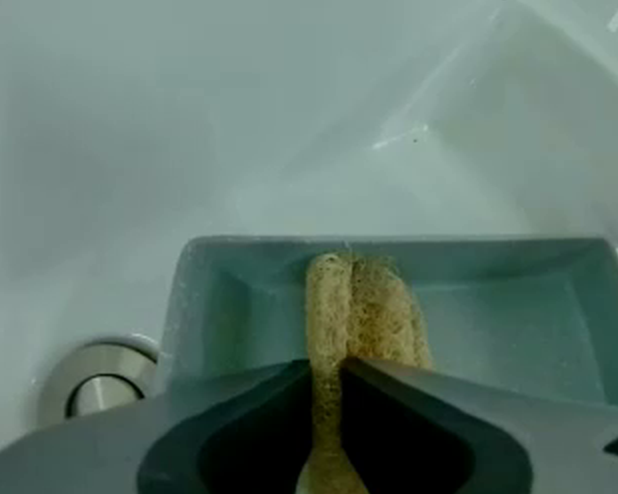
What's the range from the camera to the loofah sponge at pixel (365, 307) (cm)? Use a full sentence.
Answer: Relative to the camera, the loofah sponge at pixel (365, 307) sits at a depth of 11.8 centimeters.
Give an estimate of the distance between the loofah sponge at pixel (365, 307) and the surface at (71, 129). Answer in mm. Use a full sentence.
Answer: As the crow flies, the loofah sponge at pixel (365, 307) to the surface at (71, 129) is 124 millimeters.
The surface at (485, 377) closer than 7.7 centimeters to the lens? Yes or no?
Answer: no
